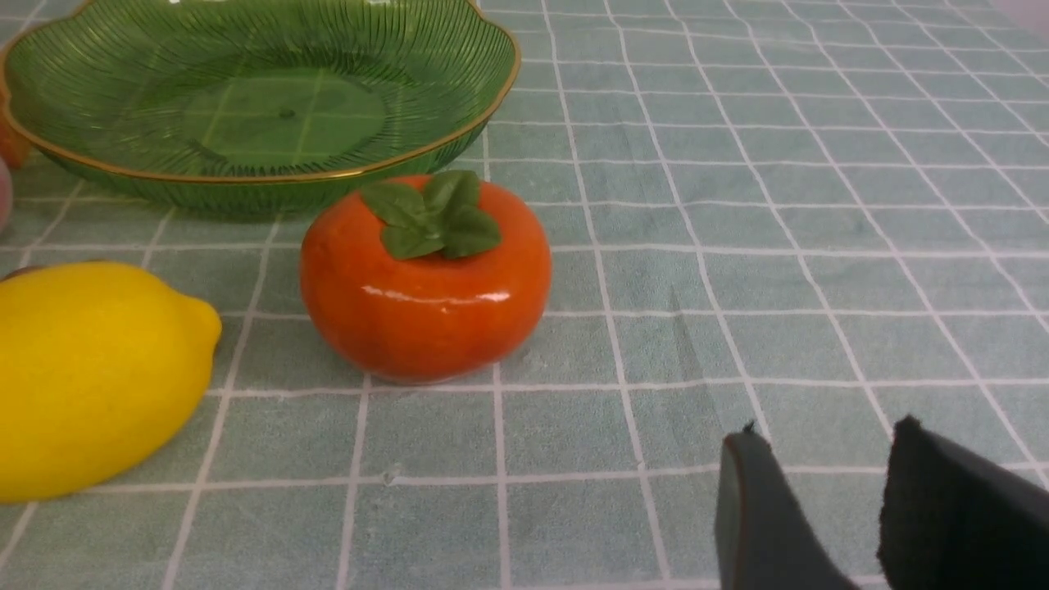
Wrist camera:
In this photo, which way should my eyes move to go from the lemon to the persimmon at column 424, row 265, left or right?
Answer:
Right
Suppose someone rolled the persimmon directly at the lemon. Would it head toward the left or right of the photo?
Answer:
Left
